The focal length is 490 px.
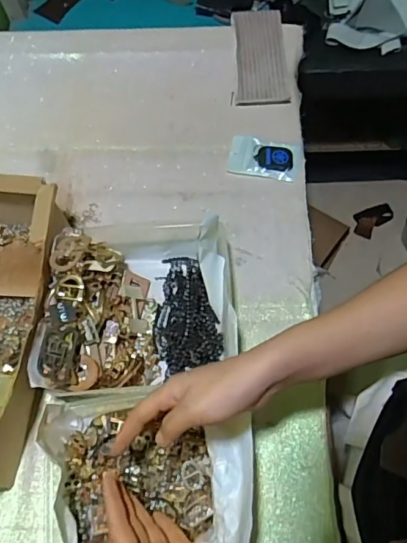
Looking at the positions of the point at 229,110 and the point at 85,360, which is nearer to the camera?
the point at 85,360

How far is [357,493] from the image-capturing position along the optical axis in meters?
0.443

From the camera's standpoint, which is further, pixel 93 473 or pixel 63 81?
pixel 63 81

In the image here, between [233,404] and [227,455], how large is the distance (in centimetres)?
11.2

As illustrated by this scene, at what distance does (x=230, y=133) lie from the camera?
2.289 feet

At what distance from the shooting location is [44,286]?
512 millimetres

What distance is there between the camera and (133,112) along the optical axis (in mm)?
724

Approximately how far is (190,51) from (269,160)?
236 millimetres

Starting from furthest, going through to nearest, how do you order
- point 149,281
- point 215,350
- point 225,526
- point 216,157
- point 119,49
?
point 119,49
point 216,157
point 149,281
point 215,350
point 225,526

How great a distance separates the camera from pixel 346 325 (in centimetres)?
39.4

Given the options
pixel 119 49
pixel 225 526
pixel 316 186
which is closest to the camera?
pixel 225 526

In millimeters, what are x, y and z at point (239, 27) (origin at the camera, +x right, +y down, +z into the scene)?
(55, -377, 738)

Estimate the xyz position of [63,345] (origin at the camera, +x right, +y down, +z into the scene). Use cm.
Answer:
(-14.1, 7.4, 48.9)

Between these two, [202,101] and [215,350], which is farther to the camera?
[202,101]

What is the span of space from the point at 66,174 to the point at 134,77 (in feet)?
0.634

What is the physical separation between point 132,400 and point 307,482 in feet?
0.659

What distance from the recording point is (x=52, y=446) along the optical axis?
466 millimetres

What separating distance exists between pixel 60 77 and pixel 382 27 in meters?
0.588

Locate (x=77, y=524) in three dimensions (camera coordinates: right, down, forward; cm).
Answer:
(-11.5, 23.0, 45.2)

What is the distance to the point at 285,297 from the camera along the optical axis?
1.951 feet

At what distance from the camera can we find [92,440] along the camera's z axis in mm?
497

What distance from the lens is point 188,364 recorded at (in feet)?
1.753

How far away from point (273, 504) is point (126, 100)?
57.8 centimetres
